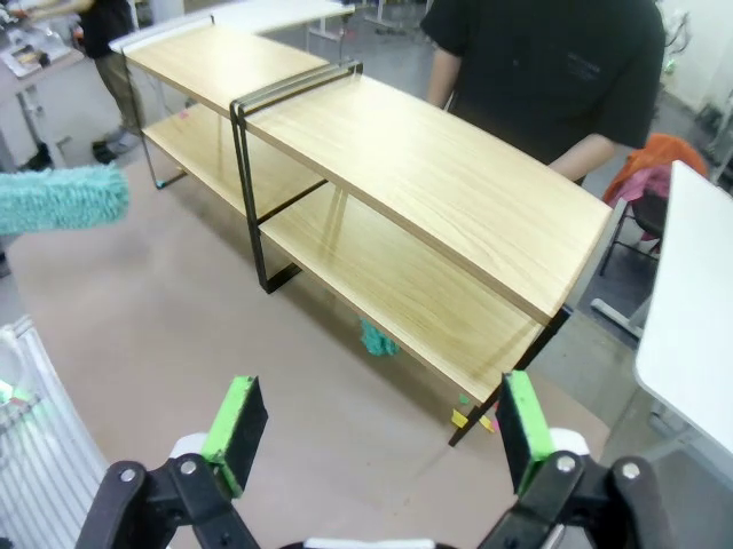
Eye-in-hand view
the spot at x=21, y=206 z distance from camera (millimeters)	485
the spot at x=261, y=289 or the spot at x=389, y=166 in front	spot at x=389, y=166
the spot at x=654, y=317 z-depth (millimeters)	692
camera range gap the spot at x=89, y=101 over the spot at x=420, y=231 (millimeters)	1834
